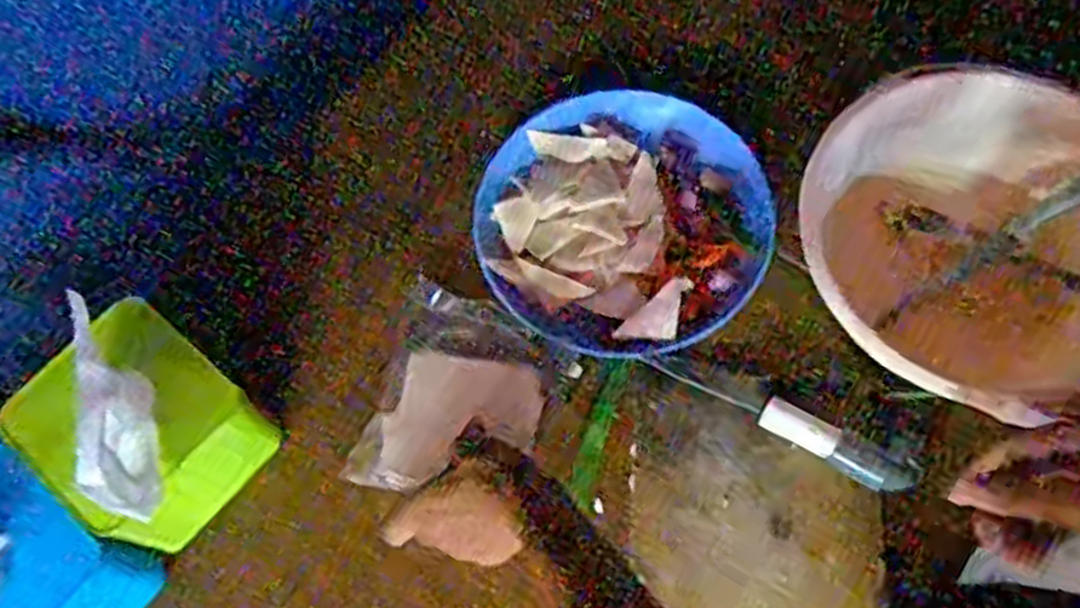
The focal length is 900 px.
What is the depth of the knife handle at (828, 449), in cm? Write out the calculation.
Endpoints: (759, 411), (914, 485)
Physical size: about 11.5 cm
Size in pixels = sqrt((914 - 759)^2 + (485 - 411)^2) = 172 px
Distance = focal length * physical size / size in pixels = 900 * 11.5 / 172 = 60.2 cm
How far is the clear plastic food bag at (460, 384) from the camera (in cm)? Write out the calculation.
Endpoints: (482, 298), (405, 492)
Physical size: about 15.5 cm
Size in pixels = sqrt((482 - 405)^2 + (492 - 298)^2) = 209 px
Distance = focal length * physical size / size in pixels = 900 * 15.5 / 209 = 66.7 cm
